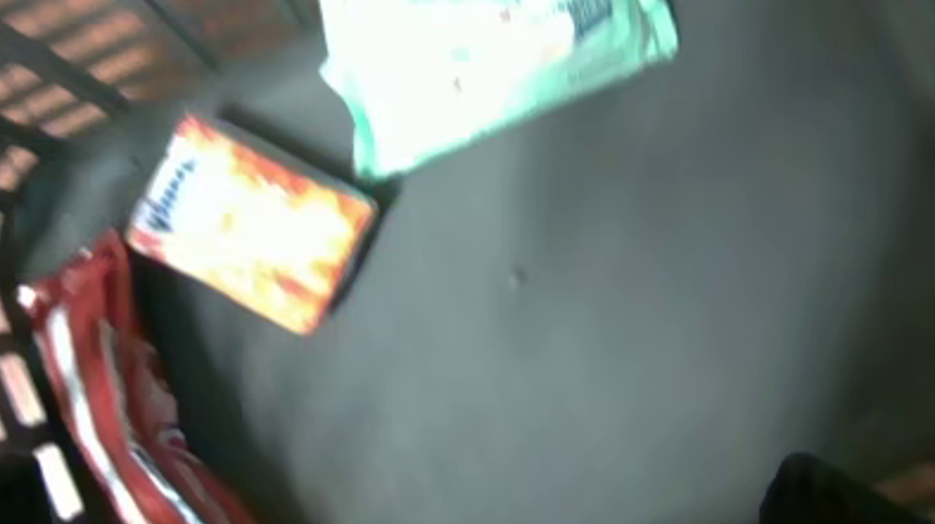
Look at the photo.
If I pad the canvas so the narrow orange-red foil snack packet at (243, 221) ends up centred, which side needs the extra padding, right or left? Left
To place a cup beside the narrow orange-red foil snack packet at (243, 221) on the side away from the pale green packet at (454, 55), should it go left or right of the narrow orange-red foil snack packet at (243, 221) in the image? Left
